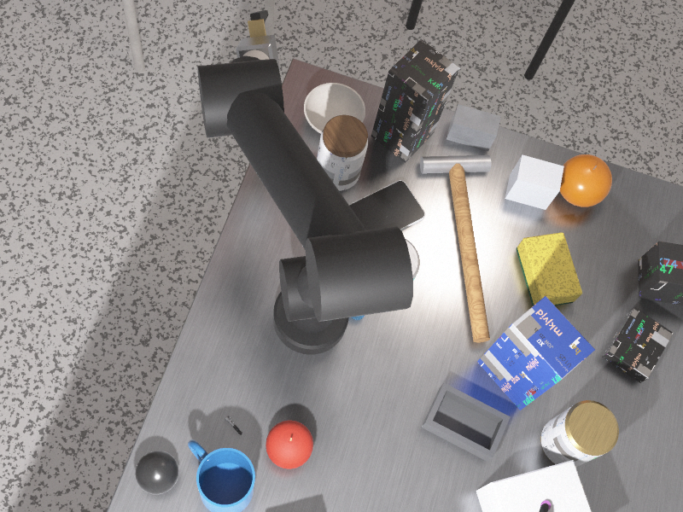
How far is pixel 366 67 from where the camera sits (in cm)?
254.4

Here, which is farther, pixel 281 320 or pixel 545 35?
pixel 545 35

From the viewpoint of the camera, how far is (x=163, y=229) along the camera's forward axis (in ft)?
7.50

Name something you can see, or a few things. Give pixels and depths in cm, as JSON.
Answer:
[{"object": "ball", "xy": [157, 472], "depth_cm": 114.0}, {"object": "box", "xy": [413, 100], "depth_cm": 127.1}]

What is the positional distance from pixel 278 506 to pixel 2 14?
186.0cm

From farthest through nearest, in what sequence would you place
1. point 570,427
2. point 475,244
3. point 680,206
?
1. point 680,206
2. point 475,244
3. point 570,427

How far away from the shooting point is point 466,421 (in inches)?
49.77

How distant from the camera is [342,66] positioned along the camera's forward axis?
8.321 ft

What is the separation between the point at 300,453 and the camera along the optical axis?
1.17m

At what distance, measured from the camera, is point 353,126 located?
1294 millimetres

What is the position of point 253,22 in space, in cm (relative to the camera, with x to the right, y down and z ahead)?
(-11.9, -31.7, 119.7)

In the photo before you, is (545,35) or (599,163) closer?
(599,163)

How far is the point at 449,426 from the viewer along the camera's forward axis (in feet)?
4.13

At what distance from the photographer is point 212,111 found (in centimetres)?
99.6

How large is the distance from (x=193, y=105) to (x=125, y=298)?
0.59 metres

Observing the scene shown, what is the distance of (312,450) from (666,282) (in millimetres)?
575

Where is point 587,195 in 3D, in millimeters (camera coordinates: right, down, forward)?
(382, -93, 1365)

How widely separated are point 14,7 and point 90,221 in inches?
27.99
